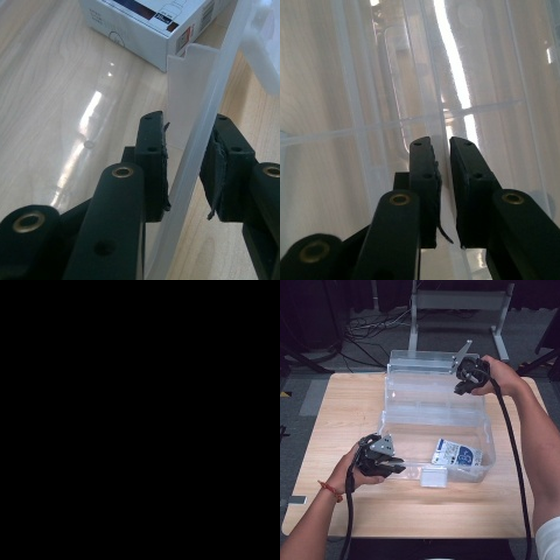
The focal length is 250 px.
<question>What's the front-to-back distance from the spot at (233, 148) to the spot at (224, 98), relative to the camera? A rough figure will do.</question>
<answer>about 11 cm</answer>
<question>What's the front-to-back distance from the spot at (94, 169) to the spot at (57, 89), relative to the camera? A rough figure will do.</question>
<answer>about 3 cm</answer>
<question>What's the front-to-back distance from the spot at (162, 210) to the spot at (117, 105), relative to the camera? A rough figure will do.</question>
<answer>about 11 cm</answer>
